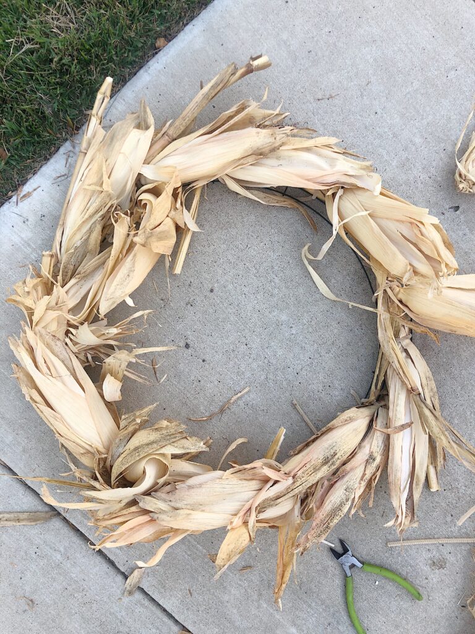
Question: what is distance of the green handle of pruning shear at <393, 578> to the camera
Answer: 96.9 cm.

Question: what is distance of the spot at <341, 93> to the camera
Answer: 97.1 cm.

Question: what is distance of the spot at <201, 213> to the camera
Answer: 97.5 cm.

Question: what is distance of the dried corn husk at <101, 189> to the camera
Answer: 87.9 cm.

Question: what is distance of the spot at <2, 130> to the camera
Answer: 97.1 cm.

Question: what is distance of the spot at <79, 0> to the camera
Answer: 95.4 cm.

